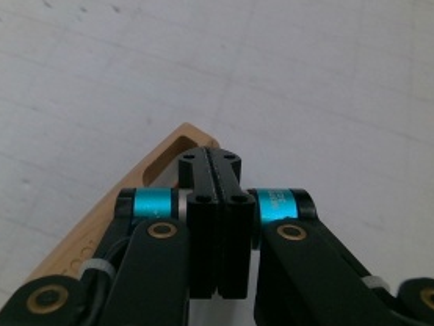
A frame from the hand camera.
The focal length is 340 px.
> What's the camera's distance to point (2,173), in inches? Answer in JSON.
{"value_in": 4}
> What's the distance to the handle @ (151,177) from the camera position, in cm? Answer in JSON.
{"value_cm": 10}
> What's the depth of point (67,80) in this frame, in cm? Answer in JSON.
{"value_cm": 12}
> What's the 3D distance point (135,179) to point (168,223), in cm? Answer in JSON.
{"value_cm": 4}
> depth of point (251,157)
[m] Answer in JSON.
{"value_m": 0.12}
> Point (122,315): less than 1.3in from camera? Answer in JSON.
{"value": false}
